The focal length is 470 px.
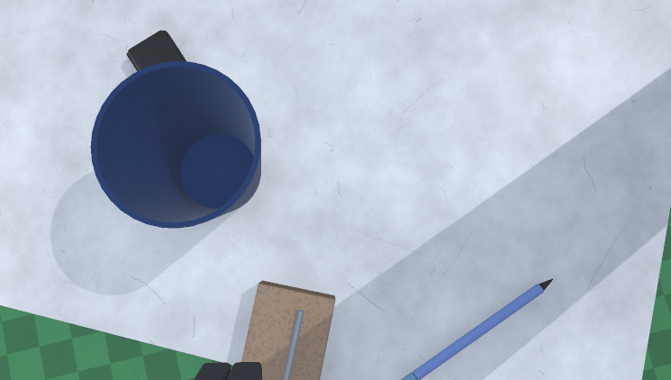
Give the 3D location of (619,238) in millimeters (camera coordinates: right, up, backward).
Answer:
(203, -34, -343)

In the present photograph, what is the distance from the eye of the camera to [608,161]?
1.143 ft

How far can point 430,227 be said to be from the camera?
0.34 m

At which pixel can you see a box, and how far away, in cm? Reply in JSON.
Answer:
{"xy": [277, 338], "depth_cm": 30.6}

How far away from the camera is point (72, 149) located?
337mm

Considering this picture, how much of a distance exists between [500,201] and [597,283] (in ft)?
0.29

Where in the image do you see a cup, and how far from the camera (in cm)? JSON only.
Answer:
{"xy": [176, 145], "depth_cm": 31.8}

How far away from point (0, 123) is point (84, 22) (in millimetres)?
97

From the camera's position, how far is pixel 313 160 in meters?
0.34

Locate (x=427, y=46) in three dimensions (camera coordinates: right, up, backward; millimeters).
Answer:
(68, 108, -353)

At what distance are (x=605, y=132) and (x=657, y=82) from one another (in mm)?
56

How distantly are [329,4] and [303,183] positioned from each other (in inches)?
5.39

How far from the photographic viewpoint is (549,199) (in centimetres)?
34.4

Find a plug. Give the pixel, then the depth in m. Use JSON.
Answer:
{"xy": [155, 51], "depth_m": 0.330}

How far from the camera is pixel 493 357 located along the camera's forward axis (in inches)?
13.05

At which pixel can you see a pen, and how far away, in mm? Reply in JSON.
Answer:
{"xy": [473, 335], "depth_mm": 326}

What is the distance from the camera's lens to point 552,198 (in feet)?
1.13

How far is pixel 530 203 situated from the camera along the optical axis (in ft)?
1.13
